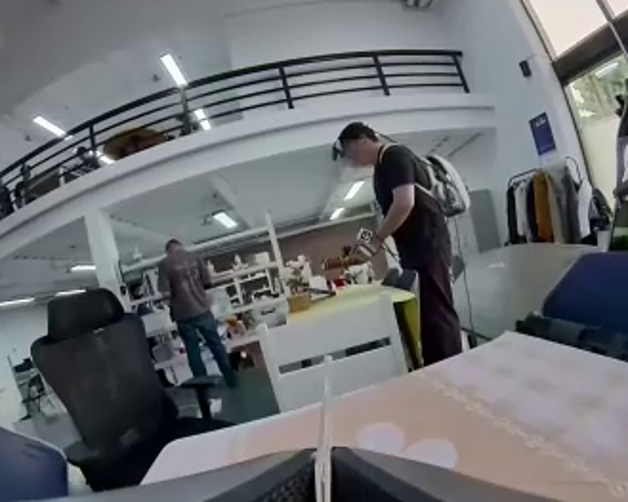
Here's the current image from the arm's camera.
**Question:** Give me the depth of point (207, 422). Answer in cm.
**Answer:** roughly 111.0 cm

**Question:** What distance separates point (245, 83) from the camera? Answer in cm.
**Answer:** roughly 353.7 cm

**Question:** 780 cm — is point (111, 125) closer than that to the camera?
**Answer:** yep

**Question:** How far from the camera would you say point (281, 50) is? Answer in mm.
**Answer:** roughly 3757 mm

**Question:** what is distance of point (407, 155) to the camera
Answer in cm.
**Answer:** roughly 157.7 cm

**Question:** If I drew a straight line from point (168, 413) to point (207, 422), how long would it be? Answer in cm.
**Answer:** roughly 21.2 cm

